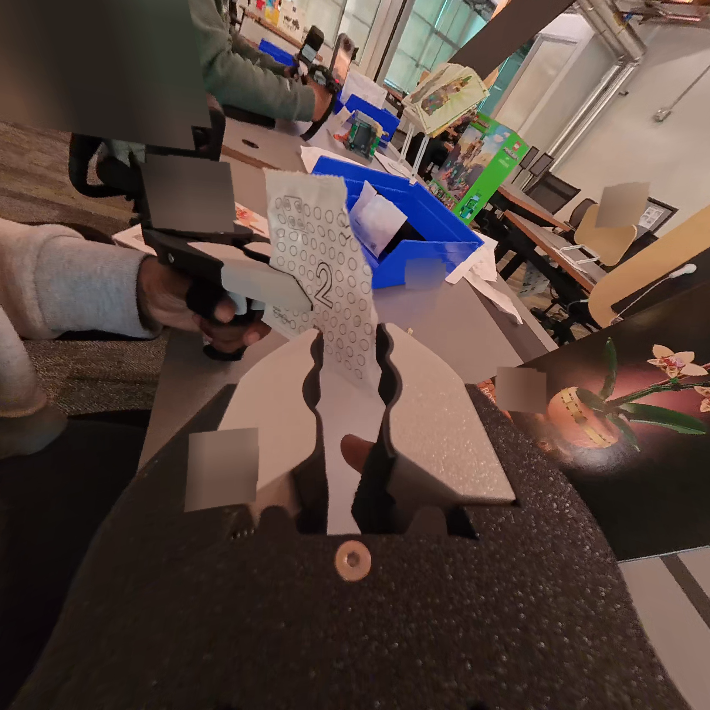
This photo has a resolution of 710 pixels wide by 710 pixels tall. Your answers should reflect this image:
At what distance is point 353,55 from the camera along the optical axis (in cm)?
79.7

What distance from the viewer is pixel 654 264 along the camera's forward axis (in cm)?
37.3

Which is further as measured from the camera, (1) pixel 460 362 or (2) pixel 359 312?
(1) pixel 460 362

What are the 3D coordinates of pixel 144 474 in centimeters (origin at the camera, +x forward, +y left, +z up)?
(6.7, 4.7, -2.7)

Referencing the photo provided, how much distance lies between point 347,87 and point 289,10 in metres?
2.684

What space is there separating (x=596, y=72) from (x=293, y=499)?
707.1 cm

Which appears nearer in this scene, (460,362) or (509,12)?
(460,362)

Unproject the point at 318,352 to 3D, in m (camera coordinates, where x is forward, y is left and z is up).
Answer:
(0.120, 0.015, 0.001)

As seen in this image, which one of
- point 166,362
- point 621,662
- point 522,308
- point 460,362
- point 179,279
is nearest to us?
point 621,662

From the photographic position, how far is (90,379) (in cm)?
86.8

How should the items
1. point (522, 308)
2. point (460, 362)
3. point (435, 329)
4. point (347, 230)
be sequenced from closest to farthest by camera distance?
point (347, 230), point (460, 362), point (435, 329), point (522, 308)

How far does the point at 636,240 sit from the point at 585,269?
0.900 m

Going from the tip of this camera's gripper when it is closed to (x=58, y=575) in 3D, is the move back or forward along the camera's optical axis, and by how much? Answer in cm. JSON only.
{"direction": "forward", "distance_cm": 8.3}

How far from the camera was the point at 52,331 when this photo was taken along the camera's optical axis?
249 millimetres

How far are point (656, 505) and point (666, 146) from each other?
5.789 m

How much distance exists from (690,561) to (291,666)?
620 millimetres

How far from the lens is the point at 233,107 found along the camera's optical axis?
2.290 ft

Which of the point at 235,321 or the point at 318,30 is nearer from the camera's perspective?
the point at 235,321

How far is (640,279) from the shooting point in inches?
14.89

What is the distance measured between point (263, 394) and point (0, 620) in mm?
287

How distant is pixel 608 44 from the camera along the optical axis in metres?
4.082

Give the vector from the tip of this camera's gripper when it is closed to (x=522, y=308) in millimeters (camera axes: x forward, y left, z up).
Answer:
(613, -426, 106)

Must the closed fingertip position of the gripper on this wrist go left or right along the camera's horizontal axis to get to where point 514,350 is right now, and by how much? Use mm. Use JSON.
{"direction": "right", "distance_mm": 309}

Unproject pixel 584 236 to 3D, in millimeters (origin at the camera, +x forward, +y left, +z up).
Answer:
(1822, -1403, 725)

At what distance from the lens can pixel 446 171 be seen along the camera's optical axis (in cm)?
98.3

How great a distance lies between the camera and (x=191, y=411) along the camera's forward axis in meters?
0.236

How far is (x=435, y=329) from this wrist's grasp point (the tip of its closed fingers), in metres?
0.379
